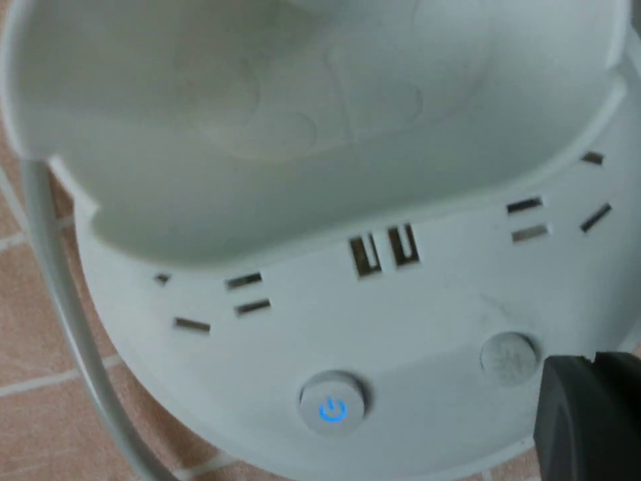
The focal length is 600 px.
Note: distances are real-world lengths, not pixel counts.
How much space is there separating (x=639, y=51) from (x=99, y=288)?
0.123 m

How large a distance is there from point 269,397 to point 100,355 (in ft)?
0.181

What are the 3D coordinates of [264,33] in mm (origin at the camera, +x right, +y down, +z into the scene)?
(-11, -40, 118)

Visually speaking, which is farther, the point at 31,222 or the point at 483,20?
the point at 31,222

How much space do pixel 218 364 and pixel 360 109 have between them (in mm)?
63

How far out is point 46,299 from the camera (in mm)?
163

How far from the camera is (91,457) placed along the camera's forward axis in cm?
17.7

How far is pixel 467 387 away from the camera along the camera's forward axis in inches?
5.37

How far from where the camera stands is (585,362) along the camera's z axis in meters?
0.107

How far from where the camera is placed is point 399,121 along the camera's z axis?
12.0 centimetres

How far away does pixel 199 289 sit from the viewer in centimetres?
12.9

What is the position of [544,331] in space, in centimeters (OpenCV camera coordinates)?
(5.1, 2.1, 13.3)

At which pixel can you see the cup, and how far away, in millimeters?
(306, 113), 121 millimeters

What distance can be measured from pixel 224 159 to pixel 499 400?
0.083 m

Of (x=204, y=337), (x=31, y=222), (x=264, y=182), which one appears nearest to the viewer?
(x=264, y=182)

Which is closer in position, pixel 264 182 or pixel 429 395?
pixel 264 182

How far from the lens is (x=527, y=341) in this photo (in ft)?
0.432

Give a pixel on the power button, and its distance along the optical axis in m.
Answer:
(333,406), 0.134 m

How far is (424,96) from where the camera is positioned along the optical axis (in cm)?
11.9
